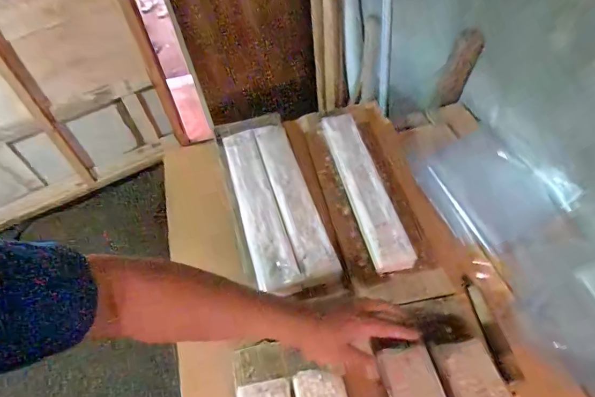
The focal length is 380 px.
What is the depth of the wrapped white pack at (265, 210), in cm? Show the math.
Edges: (229, 135), (283, 291)
True span: about 29.9 cm
Span in the image = sqrt((283 - 229)^2 + (291 - 135)^2) = 165 px
Depth = focal length * true span / span in the image = 380 * 29.9 / 165 = 68.9 cm
